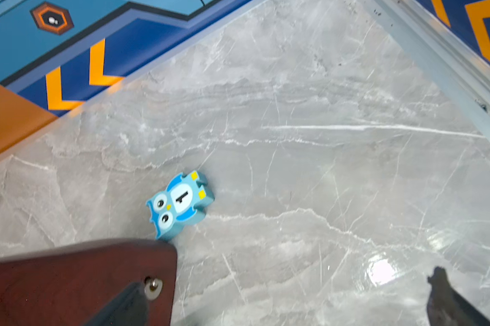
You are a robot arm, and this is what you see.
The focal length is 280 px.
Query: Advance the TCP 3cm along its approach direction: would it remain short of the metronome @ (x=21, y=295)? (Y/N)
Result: Y
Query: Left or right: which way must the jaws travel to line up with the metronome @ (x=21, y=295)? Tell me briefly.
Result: Measured against the claw, the metronome @ (x=21, y=295) lies left.
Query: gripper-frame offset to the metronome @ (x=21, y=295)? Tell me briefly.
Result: Move 16.2cm left, 7.1cm down and 5.0cm forward.
